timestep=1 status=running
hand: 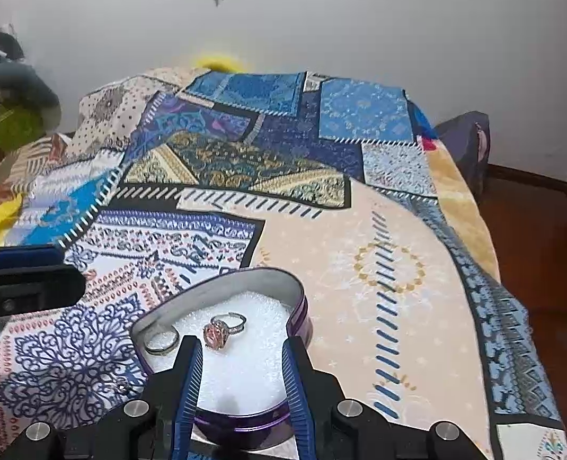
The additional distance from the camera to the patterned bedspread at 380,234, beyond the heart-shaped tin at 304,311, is 0.092 meters.
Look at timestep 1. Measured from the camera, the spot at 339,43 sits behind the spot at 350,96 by 0.550 meters.
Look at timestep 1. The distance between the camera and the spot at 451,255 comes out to 0.251 meters.
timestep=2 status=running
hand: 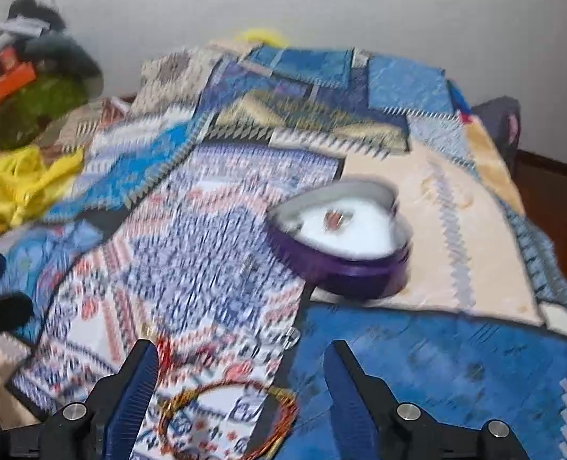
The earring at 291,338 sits 0.181 meters from the camera.
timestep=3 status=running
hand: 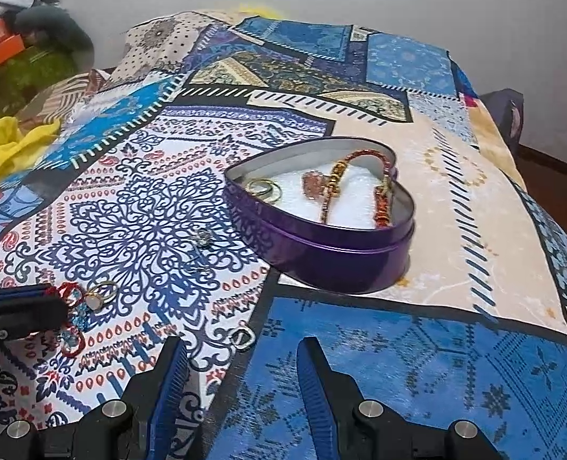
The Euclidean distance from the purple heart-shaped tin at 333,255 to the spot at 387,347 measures 0.043 meters.
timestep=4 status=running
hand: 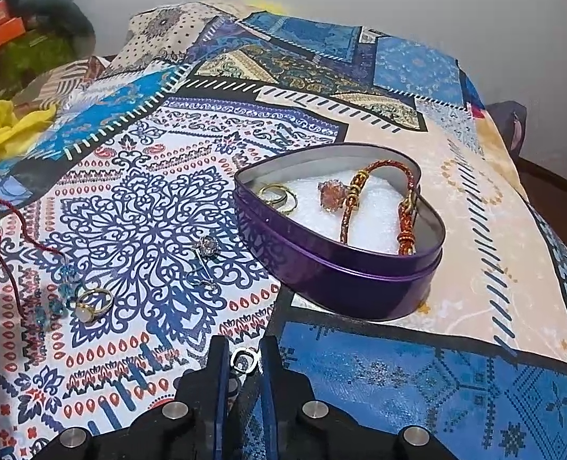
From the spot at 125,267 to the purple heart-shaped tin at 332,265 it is 0.100 meters.
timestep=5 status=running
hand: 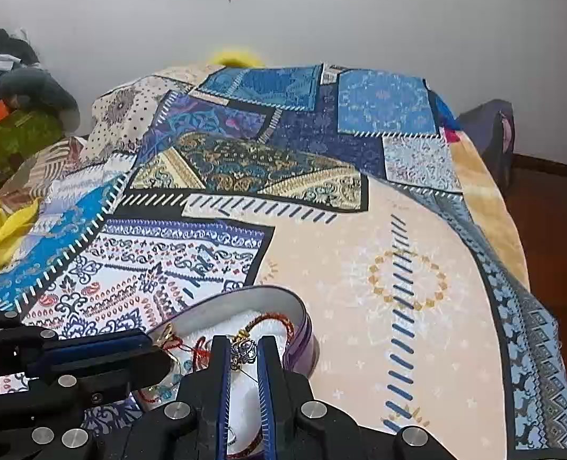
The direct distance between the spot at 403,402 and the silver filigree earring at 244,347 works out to 0.085 meters.
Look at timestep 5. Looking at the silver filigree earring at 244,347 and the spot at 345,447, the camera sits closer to the spot at 345,447.
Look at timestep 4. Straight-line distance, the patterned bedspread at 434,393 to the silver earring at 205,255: 0.120 meters.
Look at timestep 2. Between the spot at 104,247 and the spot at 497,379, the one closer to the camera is the spot at 497,379.
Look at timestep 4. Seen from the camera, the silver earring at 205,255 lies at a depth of 0.157 meters.
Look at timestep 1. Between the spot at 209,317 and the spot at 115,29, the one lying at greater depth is the spot at 115,29.
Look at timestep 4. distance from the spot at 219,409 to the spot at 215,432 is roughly 0.008 meters
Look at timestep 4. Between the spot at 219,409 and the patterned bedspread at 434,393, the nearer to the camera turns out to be the spot at 219,409.
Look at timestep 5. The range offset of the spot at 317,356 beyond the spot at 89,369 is 0.070 meters.
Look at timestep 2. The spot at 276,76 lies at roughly 0.691 meters from the camera.
